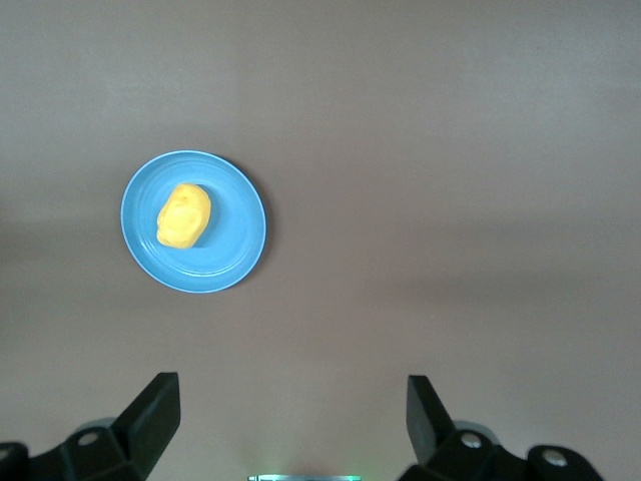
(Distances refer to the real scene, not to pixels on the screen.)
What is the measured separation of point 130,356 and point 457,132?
0.585 metres

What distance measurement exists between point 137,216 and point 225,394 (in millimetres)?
307

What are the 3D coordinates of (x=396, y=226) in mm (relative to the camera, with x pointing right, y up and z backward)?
(102, 21, -542)

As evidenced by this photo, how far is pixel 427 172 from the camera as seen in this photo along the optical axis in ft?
1.716

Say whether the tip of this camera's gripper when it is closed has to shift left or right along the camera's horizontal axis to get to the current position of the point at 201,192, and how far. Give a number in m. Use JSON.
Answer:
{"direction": "left", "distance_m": 0.147}

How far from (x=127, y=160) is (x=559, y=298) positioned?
643 mm

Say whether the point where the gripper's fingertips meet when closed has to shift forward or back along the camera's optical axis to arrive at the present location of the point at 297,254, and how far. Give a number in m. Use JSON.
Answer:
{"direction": "forward", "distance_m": 0.391}

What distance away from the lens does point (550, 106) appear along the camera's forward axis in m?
0.498

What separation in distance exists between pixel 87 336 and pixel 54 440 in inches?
8.39

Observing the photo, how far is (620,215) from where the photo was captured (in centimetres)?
53.1

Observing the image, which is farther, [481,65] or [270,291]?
[270,291]

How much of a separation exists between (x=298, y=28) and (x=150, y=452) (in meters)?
0.491

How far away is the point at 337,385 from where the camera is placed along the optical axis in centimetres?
60.7

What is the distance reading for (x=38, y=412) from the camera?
633mm

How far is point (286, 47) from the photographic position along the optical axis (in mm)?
487

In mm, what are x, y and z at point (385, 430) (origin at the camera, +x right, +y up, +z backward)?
(101, -306, -626)

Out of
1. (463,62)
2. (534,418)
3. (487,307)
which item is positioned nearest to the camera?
(463,62)

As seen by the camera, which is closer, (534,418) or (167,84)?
(167,84)

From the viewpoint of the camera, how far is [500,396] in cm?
60.4

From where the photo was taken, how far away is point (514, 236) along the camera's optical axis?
542 mm

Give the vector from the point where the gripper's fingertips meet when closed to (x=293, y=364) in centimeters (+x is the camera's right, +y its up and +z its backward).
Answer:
(-3.4, -12.9, -43.6)

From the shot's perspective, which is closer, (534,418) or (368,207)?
(368,207)

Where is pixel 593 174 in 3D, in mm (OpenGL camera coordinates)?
(365, 91, -518)

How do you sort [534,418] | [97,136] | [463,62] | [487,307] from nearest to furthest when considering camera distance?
1. [463,62]
2. [97,136]
3. [487,307]
4. [534,418]

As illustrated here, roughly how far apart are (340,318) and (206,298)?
20.0cm

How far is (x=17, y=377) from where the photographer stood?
61.7cm

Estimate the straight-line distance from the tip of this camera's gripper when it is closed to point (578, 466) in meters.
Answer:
0.102
